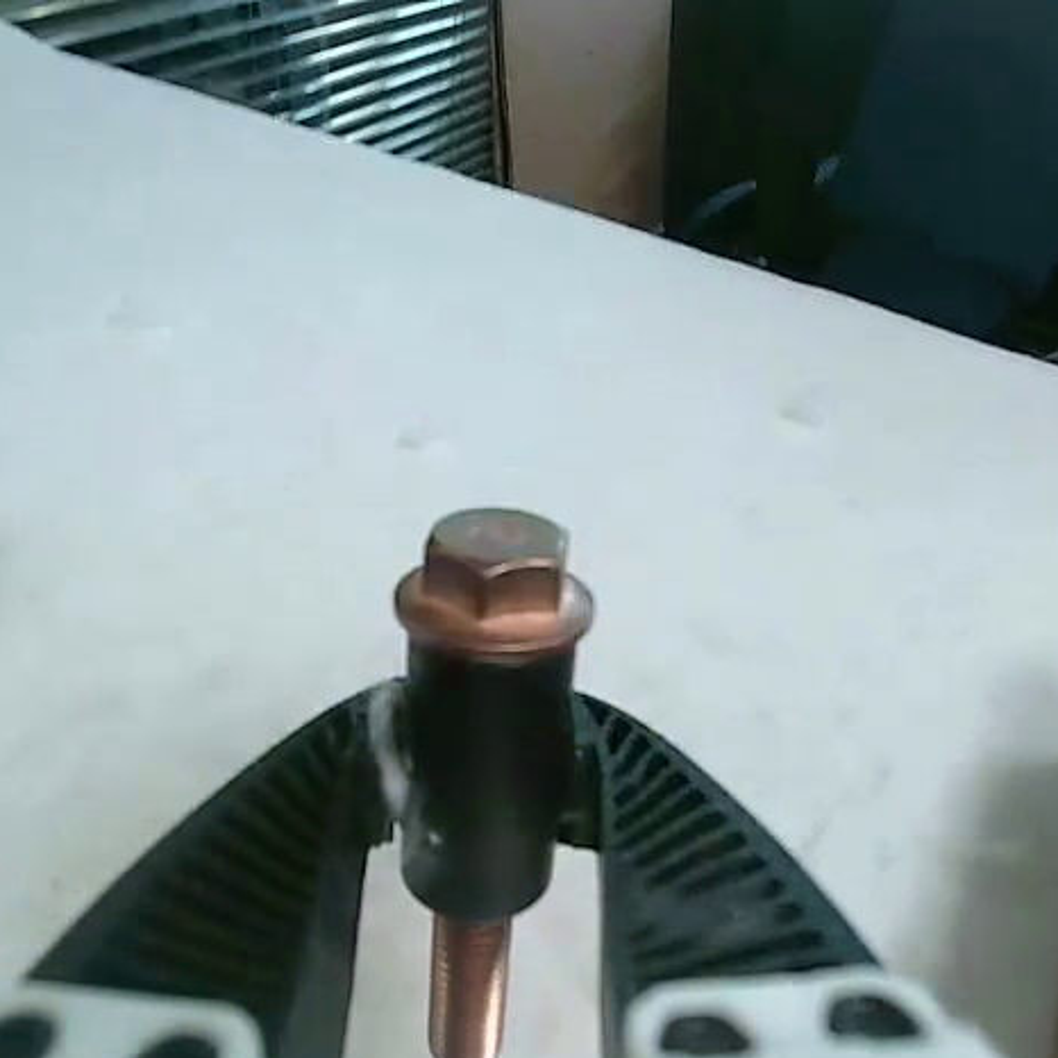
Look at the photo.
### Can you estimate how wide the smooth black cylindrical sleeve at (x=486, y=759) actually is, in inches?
0.7

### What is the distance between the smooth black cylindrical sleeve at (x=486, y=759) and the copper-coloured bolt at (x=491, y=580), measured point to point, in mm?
22

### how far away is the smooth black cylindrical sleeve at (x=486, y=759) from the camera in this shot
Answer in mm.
115

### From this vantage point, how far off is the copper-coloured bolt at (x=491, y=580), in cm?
10.6

